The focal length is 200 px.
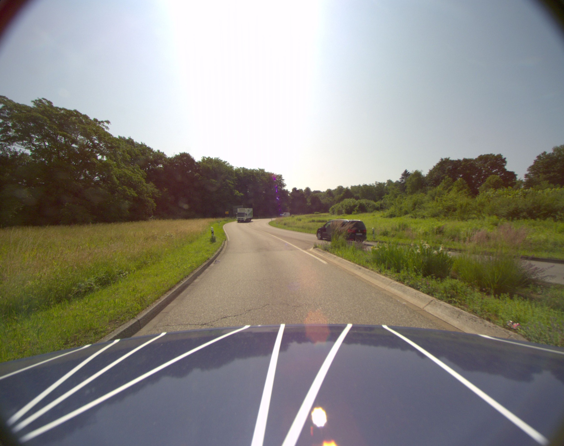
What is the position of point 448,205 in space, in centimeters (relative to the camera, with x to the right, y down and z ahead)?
(1940, -236, 2322)

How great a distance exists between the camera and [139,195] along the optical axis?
45.0 m

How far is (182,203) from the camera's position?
63.5m

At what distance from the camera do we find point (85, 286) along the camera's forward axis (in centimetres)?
419

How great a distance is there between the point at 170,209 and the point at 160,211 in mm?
5157

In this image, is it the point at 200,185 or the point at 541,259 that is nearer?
the point at 541,259

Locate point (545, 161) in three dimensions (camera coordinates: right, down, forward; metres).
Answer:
(79.11, -19.21, 59.64)

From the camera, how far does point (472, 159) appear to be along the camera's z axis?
235 ft

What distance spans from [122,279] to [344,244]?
7.92 meters

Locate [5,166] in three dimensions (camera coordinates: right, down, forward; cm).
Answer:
(-3907, -826, 2783)

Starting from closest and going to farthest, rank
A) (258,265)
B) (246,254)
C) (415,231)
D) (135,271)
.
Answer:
(135,271)
(258,265)
(246,254)
(415,231)

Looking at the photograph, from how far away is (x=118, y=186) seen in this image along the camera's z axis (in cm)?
3439

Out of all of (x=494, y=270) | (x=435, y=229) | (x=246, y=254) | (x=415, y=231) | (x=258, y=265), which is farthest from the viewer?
(x=415, y=231)

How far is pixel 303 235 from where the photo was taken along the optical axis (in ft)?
68.7

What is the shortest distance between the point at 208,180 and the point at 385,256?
2623 inches

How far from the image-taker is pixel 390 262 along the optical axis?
5.30 m

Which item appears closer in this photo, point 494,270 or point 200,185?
point 494,270

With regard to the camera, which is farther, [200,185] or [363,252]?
[200,185]

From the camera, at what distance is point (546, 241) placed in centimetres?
920

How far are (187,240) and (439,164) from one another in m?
93.4

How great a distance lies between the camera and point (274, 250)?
11160 millimetres

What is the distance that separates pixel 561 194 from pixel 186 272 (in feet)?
98.4

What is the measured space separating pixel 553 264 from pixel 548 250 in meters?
2.19
